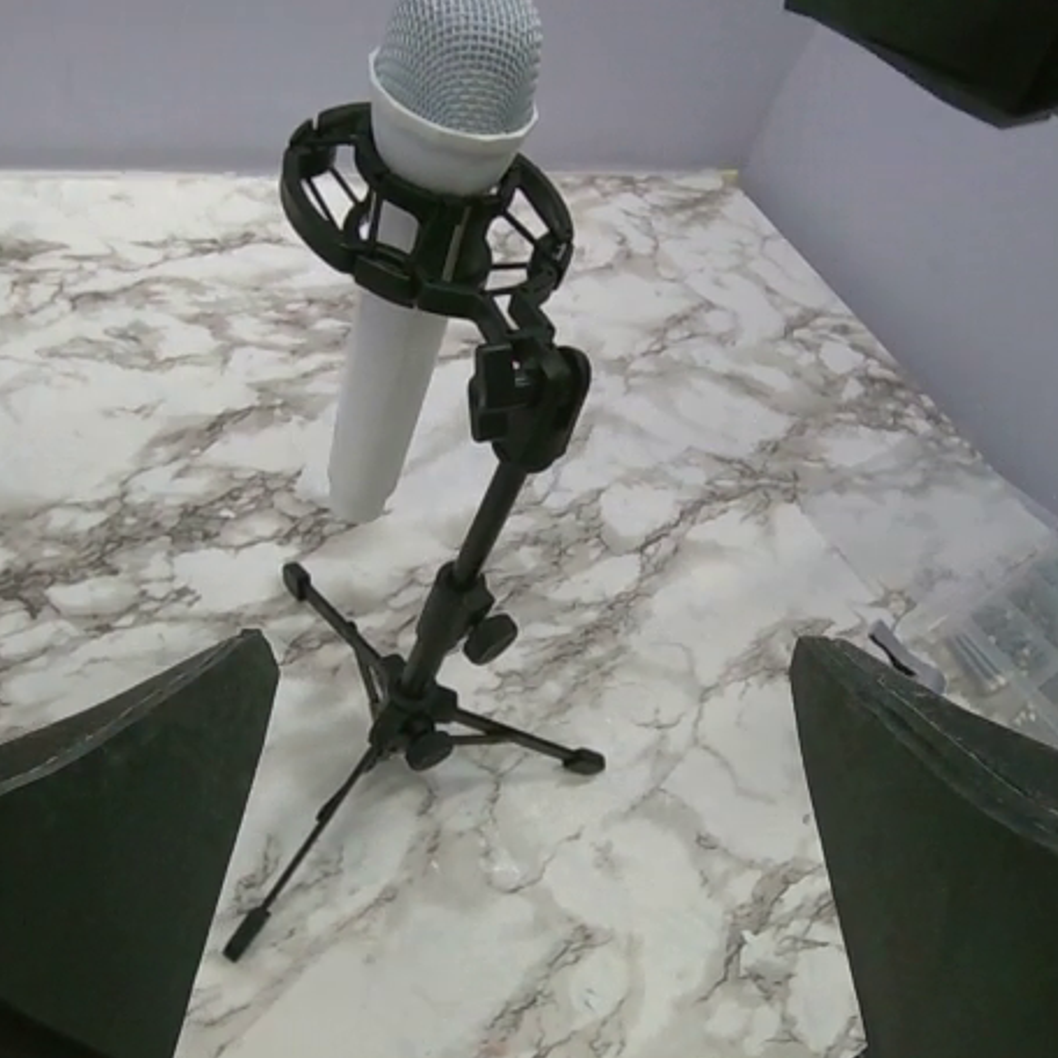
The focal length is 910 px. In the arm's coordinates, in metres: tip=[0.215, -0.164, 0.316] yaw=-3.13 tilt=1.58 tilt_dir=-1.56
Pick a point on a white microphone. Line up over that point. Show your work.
White microphone: pixel (455, 70)
Where the gripper would land: (307, 1046)
Offset right in the image ≈ -0.032 m (as if seen from straight overhead; perspective puts the point's pixel right of the landing spot)
Offset up in the image ≈ 0.170 m
Image right, in the arm's axes = (cos(yaw), sin(yaw)) = (cos(-3.13), sin(-3.13)) = (-1.000, -0.012)
Image up, in the arm's axes = (-sin(yaw), cos(yaw)) = (0.012, -1.000)
Move = offset right × image right + offset up × image up = -0.032 × (-1.000, -0.012) + 0.170 × (0.012, -1.000) = (0.034, -0.170) m
Goal = tip + move = (0.215, -0.164) + (0.034, -0.170) = (0.249, -0.334) m
Distance to move = √(0.034² + (-0.170)²) = 0.173 m
Lined up already (within 0.02 m)? 0.173 ≥ 0.02, so no
